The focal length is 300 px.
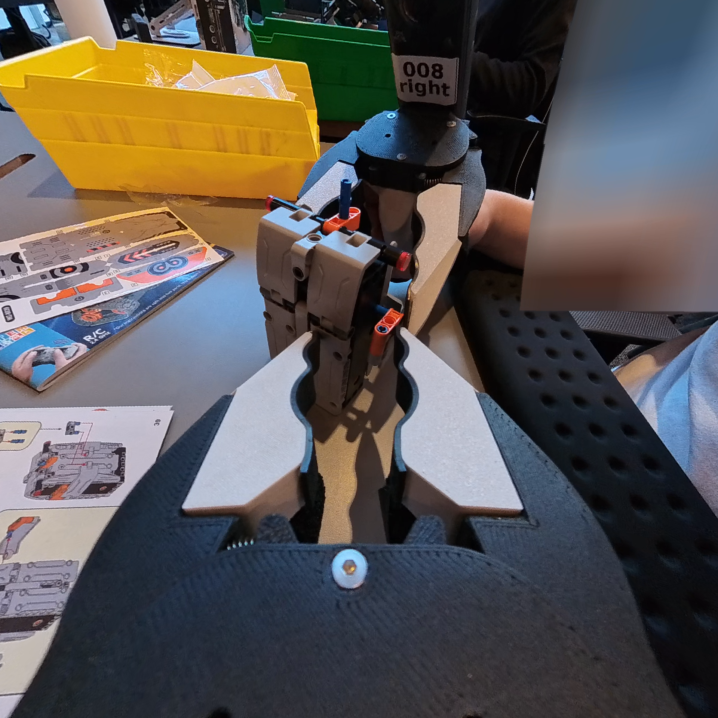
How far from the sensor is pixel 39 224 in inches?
11.81

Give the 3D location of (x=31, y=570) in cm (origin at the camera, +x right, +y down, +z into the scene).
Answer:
(-14.8, 9.6, 13.6)

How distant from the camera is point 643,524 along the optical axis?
15.9cm

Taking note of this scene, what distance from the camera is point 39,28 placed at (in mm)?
2295

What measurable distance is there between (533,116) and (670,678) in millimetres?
1068

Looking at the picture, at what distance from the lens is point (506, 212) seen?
263 millimetres

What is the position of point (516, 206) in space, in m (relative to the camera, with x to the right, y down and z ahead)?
(0.138, -0.133, 0.264)

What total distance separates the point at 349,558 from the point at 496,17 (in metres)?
1.100

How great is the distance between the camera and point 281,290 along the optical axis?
0.484 ft

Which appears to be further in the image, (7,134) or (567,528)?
(7,134)

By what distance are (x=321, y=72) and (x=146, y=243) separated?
42.8 centimetres

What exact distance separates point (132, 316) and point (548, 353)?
327mm

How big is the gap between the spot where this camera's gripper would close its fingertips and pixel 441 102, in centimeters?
16.4

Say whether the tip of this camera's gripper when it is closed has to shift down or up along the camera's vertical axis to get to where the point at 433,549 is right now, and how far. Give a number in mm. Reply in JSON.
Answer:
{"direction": "down", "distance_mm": 47}

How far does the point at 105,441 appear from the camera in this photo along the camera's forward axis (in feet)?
0.578

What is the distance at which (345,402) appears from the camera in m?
0.184

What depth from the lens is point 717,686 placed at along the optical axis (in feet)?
0.399

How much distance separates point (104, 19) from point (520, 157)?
101.7cm

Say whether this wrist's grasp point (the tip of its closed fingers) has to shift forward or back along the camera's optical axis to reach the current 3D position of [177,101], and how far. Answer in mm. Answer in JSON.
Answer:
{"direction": "forward", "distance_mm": 139}

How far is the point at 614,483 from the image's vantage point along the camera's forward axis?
0.171m

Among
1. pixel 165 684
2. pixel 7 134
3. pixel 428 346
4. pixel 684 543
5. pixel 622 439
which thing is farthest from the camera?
pixel 7 134

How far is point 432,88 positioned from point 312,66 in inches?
17.29

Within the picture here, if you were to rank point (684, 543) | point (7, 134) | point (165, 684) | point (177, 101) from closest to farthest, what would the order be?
point (165, 684)
point (684, 543)
point (177, 101)
point (7, 134)

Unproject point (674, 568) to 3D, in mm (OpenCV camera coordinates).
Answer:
(154, 102, 147)

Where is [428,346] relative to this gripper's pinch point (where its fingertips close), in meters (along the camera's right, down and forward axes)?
(0.059, 0.004, 0.100)

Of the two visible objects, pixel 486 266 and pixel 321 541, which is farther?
pixel 486 266
